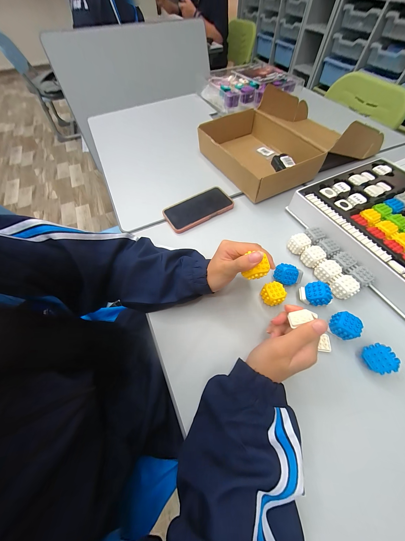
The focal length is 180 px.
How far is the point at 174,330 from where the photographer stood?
0.33m

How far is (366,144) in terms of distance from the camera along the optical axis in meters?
0.51

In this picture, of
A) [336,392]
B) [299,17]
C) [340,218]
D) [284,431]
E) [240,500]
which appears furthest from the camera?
[299,17]

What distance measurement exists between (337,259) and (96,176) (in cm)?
179.4

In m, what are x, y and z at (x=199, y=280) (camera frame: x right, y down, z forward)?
(-0.004, 0.017, 0.299)

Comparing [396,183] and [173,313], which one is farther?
[396,183]

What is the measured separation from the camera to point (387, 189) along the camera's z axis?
0.42m

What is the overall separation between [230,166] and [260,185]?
0.15m

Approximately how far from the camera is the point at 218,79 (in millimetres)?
755

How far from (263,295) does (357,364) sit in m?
0.17

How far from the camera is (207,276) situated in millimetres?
296

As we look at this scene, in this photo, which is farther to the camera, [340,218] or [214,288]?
[340,218]

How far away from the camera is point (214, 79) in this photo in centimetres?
74.7

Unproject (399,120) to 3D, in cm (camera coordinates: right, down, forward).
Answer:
(78.1, -59.2, 73.0)

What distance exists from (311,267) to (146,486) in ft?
1.61

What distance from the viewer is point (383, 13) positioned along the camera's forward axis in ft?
3.79

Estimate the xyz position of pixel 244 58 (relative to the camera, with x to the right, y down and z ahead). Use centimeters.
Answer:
(35.3, -178.5, 155.2)

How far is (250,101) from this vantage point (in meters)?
0.71

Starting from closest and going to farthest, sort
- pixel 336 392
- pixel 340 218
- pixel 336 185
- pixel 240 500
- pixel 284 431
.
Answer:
pixel 240 500 < pixel 284 431 < pixel 336 392 < pixel 340 218 < pixel 336 185

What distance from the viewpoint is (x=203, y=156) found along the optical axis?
0.59 meters

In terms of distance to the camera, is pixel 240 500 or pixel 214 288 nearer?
pixel 240 500

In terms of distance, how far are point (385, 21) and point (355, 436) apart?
7.309 ft

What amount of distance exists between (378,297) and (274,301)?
0.652 feet
